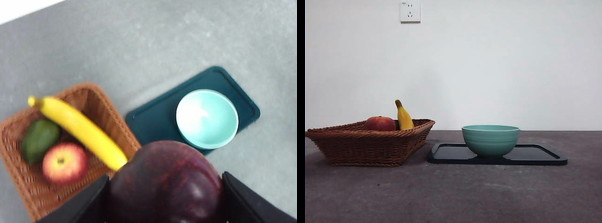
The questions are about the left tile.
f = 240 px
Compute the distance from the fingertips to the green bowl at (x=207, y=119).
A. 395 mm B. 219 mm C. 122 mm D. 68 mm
A. 395 mm
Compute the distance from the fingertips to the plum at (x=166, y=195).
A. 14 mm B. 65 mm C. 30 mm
C. 30 mm
